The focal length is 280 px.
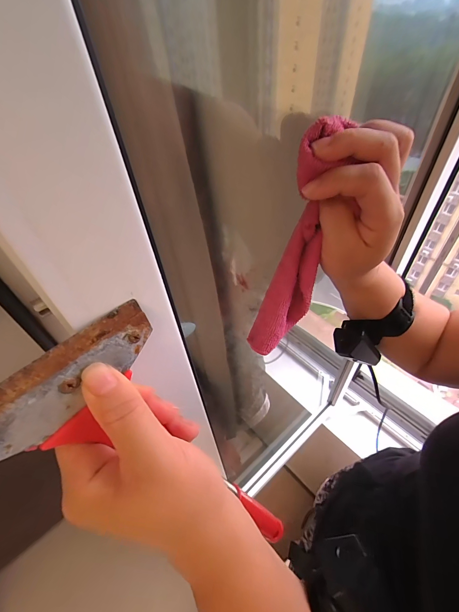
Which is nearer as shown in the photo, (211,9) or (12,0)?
(12,0)

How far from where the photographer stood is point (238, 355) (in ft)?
4.244

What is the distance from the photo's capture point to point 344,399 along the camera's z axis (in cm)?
93.5

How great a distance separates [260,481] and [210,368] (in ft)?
1.973

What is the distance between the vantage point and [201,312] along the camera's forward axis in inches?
46.96

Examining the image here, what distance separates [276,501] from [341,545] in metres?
1.763

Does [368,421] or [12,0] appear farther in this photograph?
[368,421]

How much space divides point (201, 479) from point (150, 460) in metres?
0.029

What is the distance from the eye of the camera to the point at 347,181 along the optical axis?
0.179m

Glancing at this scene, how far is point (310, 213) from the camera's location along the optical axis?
219 millimetres

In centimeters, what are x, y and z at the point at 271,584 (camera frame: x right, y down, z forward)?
(2.2, 14.6, 14.1)

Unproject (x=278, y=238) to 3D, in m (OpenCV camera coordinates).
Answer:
(0.123, -0.168, 0.711)

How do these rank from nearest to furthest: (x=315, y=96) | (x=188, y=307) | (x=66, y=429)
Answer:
(x=66, y=429), (x=315, y=96), (x=188, y=307)

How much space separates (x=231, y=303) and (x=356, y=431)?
2.128ft

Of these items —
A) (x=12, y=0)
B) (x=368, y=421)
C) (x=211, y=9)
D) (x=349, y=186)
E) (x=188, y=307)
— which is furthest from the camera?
(x=188, y=307)

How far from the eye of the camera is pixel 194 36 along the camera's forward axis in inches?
29.44

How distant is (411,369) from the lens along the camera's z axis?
0.356 m

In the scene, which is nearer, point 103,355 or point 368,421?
point 103,355

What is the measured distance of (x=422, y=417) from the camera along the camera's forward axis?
0.862 metres

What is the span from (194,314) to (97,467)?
1.058 m

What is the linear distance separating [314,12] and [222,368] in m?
1.130

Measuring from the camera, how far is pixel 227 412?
1.271m

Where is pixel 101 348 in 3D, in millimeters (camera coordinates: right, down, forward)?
(-63, 21, 144)
